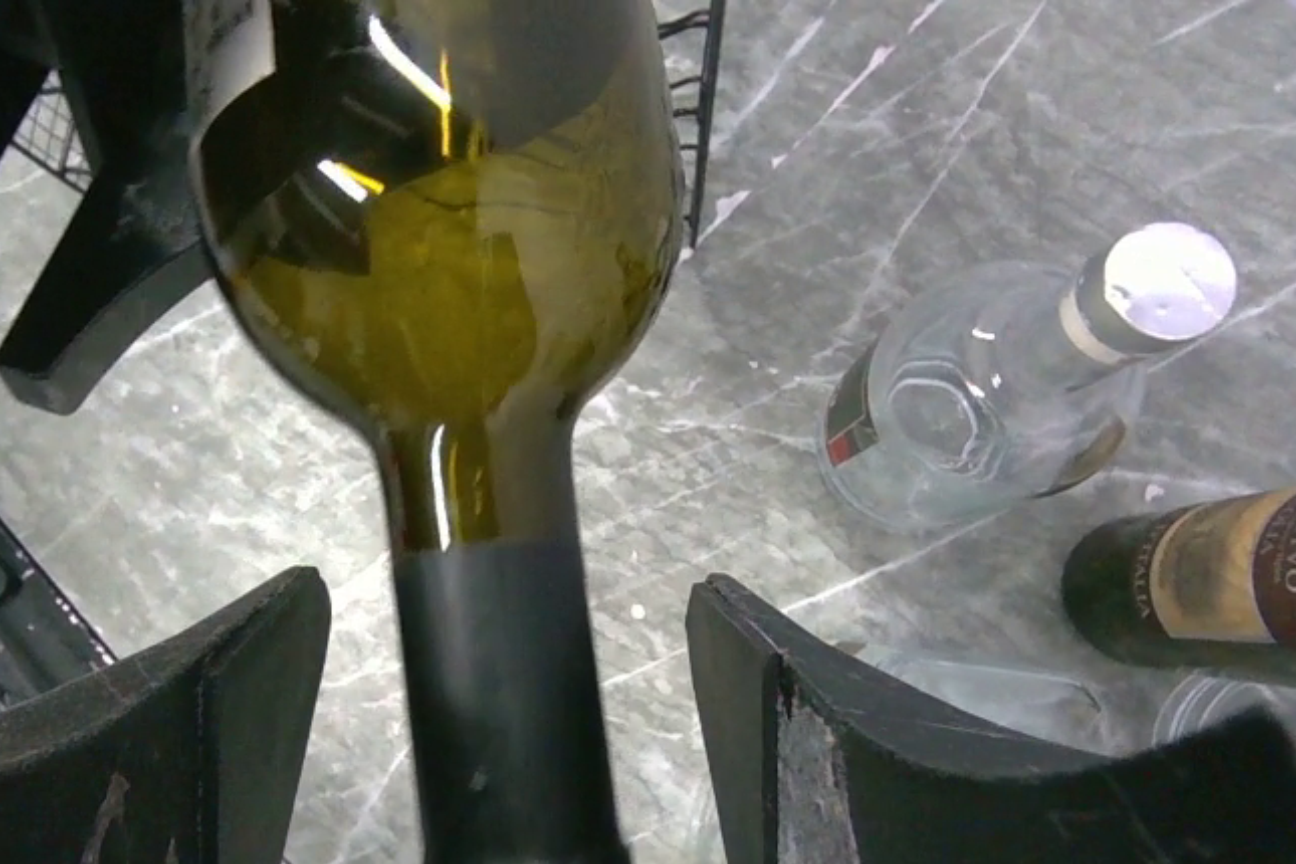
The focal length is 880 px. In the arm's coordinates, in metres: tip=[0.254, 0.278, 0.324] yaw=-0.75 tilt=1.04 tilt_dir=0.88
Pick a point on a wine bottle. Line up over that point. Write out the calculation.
Wine bottle: at (1218, 583)
Going straight down, the gripper lands at: (506, 587)
Offset right in the picture ≈ 0.230 m
Offset up in the picture ≈ 0.008 m
Picture right, in the arm's axes = (cos(yaw), sin(yaw)) = (cos(-0.75), sin(-0.75)) = (0.732, -0.682)
Picture up, in the arm's axes = (-sin(yaw), cos(yaw)) = (0.682, 0.732)
Move = offset right · picture right + offset up · picture up = 0.230 · (0.732, -0.682) + 0.008 · (0.682, 0.732) = (0.174, -0.151) m
Goal = tip + move = (0.254, 0.278) + (0.174, -0.151) = (0.428, 0.127) m
Length of the move = √(0.174² + (-0.151)²) = 0.230 m
Lined up before moving (within 0.02 m)? 0.230 ≥ 0.02, so no
